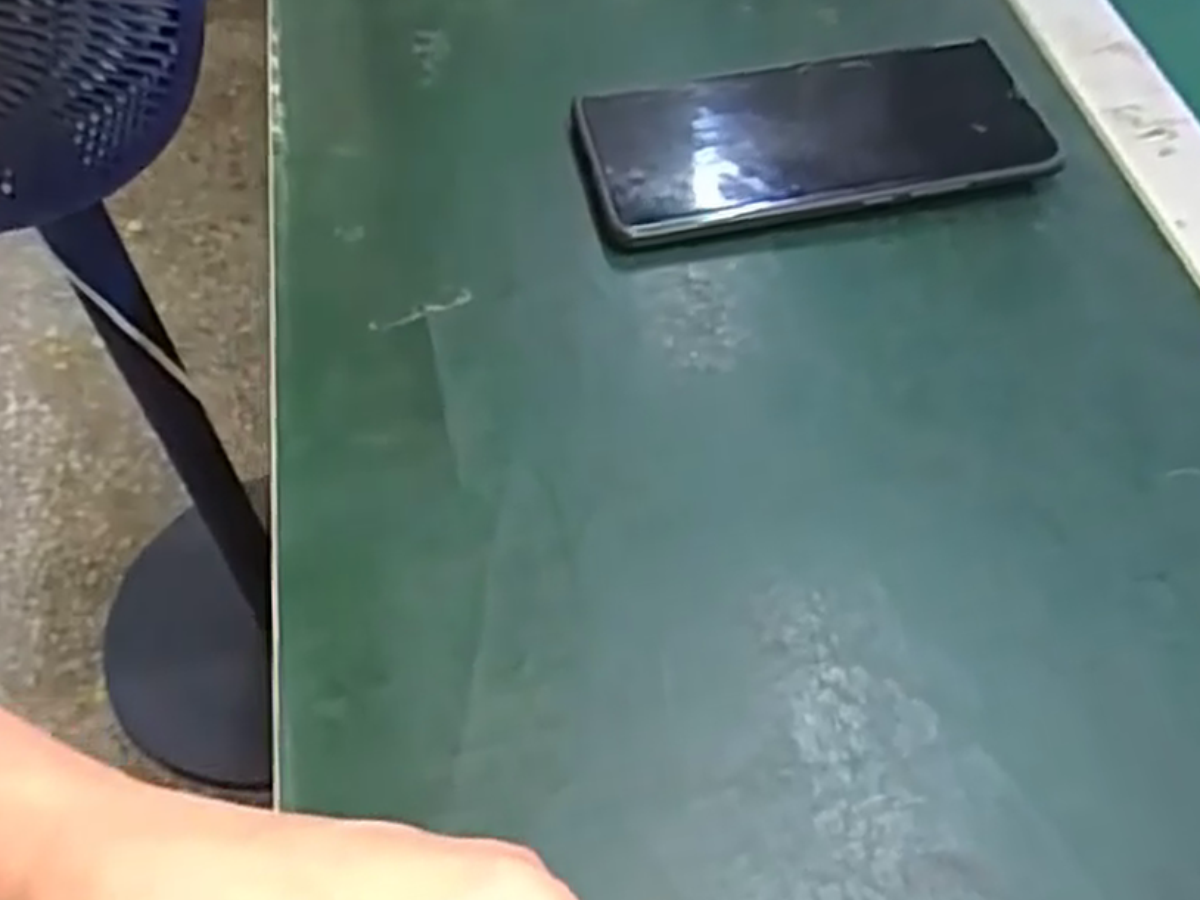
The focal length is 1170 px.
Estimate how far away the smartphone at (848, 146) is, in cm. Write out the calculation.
Edge pixels: (585, 183), (1040, 115)
Actual size across the line of sight: about 16.6 cm
Size in pixels = sqrt((1040 - 585)^2 + (183 - 115)^2) = 460 px
Depth = focal length * actual size / size in pixels = 1170 * 16.6 / 460 = 42.2 cm
